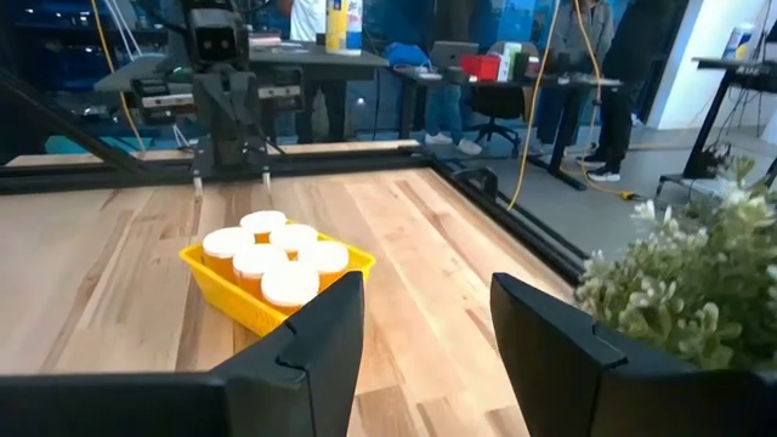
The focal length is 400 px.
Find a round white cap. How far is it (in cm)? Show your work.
Position in the image: (324, 254)
Opposite edges: (298, 257), (347, 257)
Span in the image = 347 - 298 = 49 px
Physical span ≈ 4.4 cm
Distance = focal length · physical span / span in the image = 400 · 4.4 / 49 = 35.9 cm
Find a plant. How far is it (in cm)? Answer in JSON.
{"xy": [686, 295], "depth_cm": 15.5}
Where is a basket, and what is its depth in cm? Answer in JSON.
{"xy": [249, 311], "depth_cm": 33.3}
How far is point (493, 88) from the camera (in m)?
2.702
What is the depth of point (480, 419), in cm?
29.5
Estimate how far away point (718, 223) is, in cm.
15.9
